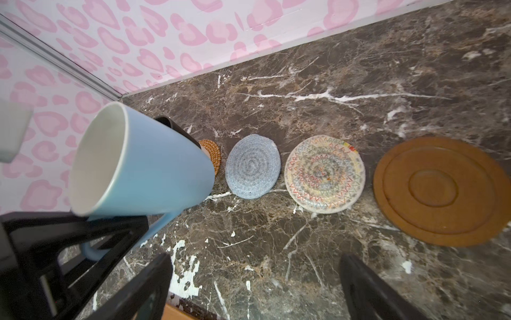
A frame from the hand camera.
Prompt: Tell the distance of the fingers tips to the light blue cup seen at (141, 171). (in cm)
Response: It's 9.6 centimetres.

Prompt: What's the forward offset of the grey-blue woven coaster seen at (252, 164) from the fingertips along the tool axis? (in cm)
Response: Looks like 20.7 centimetres.

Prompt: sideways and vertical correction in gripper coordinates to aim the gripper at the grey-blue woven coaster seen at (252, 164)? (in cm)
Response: You'd move 0.2 centimetres to the right and 5.7 centimetres down.

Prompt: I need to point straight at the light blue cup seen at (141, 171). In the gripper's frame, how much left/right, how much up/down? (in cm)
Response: Aligning the claw with the light blue cup seen at (141, 171) in the tool frame takes 7.8 centimetres to the left and 2.3 centimetres up.

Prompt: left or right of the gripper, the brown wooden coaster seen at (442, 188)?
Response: That's right.

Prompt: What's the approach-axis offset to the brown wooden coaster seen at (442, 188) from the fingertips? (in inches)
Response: Approx. 3.6 inches.

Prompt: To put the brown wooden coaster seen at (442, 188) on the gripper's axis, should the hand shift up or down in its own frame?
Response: For pointing at the brown wooden coaster seen at (442, 188), the required vertical shift in the gripper's frame is down.

